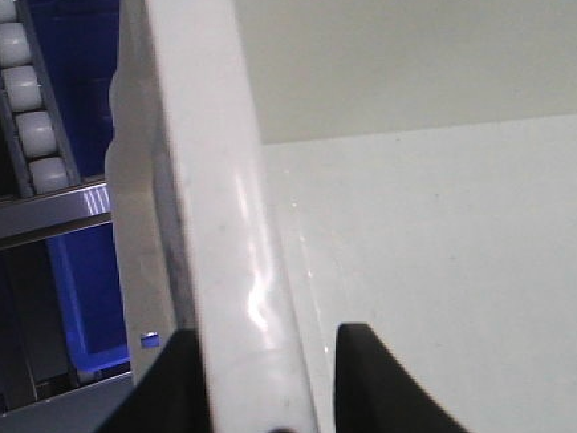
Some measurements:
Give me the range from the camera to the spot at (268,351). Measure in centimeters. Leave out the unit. 10.0
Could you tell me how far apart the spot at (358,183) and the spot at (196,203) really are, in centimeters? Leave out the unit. 25.4
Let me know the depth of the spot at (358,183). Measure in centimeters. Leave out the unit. 35.2
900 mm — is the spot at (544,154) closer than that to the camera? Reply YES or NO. YES
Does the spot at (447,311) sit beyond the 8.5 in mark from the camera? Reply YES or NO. YES
